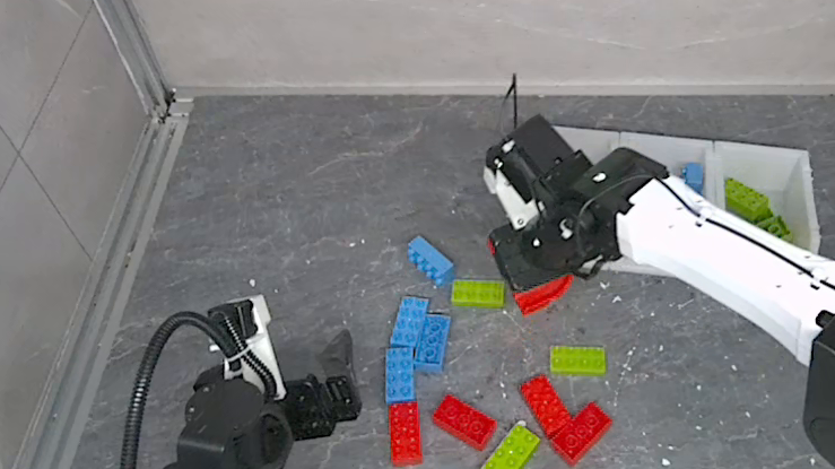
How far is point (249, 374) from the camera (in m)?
0.684
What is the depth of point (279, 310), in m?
1.001
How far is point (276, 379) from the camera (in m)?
0.702
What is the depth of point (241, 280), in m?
1.029
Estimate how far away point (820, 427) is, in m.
0.565
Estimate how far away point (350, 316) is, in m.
0.997
